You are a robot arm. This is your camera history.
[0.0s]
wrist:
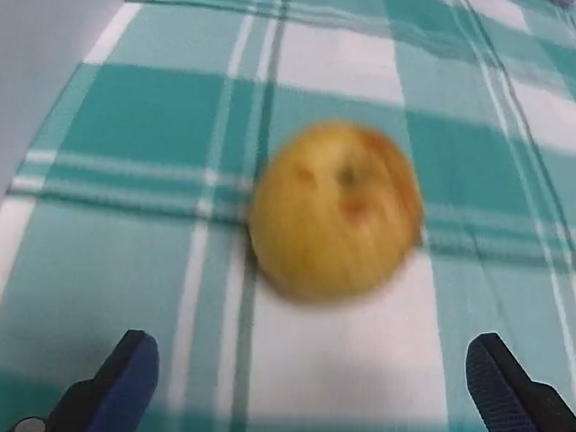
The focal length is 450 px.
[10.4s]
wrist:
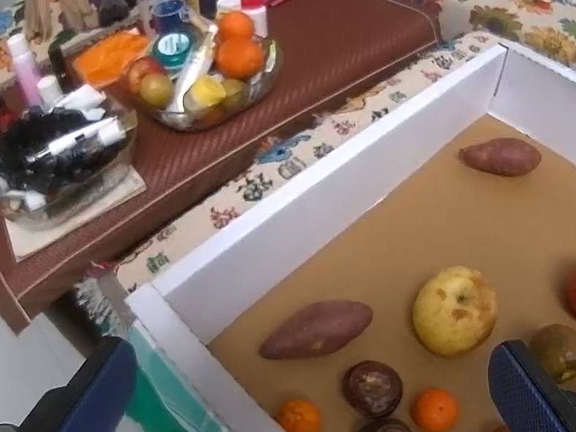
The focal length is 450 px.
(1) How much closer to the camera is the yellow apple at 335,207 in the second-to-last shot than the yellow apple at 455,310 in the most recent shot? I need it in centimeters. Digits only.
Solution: 15.7
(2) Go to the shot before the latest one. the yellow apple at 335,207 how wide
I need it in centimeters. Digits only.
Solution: 6.3
